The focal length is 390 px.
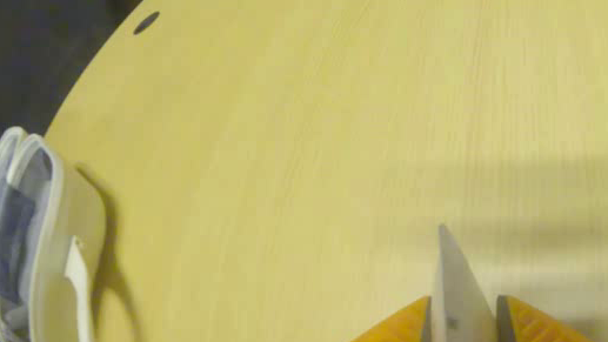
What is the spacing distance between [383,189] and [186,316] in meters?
0.150

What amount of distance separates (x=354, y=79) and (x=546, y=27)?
0.438ft

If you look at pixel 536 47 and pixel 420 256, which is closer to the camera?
pixel 420 256

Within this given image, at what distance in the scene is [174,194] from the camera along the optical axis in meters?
0.264

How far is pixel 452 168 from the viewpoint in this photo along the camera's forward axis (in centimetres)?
17.3

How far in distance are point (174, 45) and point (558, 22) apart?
40.1 cm

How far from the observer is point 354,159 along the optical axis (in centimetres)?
20.3

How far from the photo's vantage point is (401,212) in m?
0.174

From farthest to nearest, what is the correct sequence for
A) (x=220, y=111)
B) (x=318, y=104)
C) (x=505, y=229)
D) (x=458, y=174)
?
(x=220, y=111), (x=318, y=104), (x=458, y=174), (x=505, y=229)

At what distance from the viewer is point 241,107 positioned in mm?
277

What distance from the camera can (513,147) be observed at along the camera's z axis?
16.2cm

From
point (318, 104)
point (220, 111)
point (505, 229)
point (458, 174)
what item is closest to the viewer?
point (505, 229)

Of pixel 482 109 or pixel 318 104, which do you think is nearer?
pixel 482 109

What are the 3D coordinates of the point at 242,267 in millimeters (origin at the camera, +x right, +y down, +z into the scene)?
(-38, 59, 203)

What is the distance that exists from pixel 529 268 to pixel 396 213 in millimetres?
68

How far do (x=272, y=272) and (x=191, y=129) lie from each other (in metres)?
0.157

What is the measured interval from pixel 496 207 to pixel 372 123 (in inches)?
3.54

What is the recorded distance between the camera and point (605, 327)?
0.103 meters

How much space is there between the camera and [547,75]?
0.171 metres

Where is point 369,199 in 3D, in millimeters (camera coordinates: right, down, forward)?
(33, 16, 186)

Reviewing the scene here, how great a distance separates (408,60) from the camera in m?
0.224

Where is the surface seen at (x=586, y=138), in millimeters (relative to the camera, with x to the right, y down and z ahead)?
(134, -17, 144)

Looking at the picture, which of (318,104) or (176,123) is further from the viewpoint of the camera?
(176,123)
